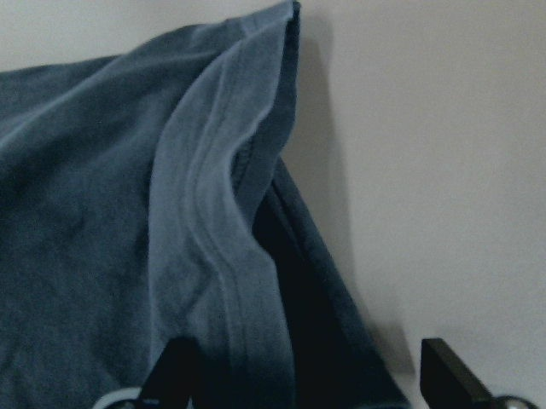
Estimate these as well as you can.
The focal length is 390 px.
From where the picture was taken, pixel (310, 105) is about 0.186 m away.
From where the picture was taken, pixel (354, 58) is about 0.191 m away.
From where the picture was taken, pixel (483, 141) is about 0.167 m away.
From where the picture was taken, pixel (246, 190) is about 0.163 m away.
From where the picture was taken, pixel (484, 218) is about 0.156 m away.
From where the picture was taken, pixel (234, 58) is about 0.181 m away.
